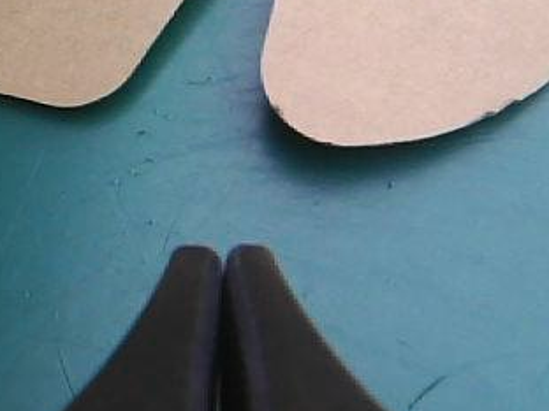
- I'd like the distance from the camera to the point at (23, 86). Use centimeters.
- 23.3 centimeters.
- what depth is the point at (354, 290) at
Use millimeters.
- 223 millimeters.
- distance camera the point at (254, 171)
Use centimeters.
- 23.1 centimeters.
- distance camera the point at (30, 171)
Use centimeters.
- 23.0 centimeters.
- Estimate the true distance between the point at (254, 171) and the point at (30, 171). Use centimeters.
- 6.0 centimeters.
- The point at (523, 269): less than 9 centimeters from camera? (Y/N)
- N.
